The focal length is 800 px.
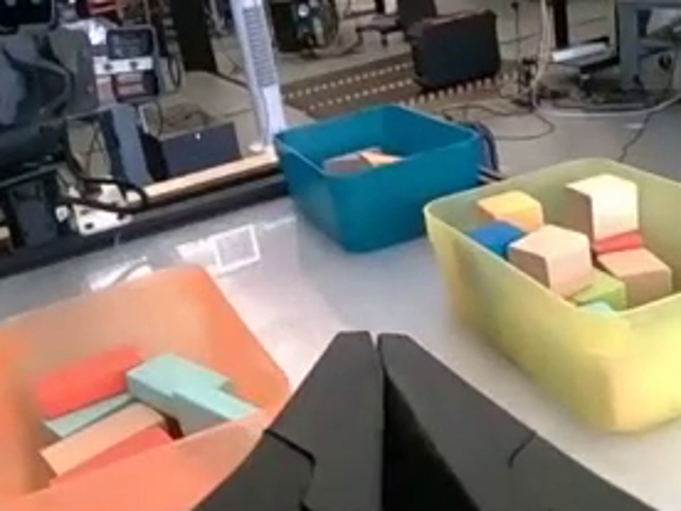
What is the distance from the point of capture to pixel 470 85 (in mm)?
4272

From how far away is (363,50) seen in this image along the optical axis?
4241 mm

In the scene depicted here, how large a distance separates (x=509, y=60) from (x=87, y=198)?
13.246ft

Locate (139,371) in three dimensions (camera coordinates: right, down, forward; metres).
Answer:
(-0.106, 0.061, 0.419)

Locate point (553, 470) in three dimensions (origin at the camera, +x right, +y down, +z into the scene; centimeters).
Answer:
(1.8, 1.8, 7.0)

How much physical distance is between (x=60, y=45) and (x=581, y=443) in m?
0.407

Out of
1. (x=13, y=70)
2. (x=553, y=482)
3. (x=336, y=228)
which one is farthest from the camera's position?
(x=336, y=228)

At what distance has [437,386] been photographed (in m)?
0.088

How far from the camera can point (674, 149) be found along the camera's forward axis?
127.37 inches

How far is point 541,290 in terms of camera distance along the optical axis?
14.86 inches

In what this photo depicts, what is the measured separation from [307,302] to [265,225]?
0.550ft

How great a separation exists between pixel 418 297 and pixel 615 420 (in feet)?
0.576

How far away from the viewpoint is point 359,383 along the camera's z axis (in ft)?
0.288

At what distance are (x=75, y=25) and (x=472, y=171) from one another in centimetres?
31.1

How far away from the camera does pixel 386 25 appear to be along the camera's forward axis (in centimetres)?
426.0

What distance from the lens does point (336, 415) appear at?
3.12 inches

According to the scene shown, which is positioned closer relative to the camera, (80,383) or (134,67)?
(80,383)

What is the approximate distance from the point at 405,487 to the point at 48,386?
0.383 m

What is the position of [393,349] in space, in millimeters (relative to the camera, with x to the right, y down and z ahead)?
(6, 12, 101)

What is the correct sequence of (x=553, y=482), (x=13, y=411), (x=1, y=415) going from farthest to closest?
1. (x=13, y=411)
2. (x=1, y=415)
3. (x=553, y=482)

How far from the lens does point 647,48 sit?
13.831ft

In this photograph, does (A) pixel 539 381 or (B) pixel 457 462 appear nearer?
(B) pixel 457 462

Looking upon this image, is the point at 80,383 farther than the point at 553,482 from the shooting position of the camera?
Yes
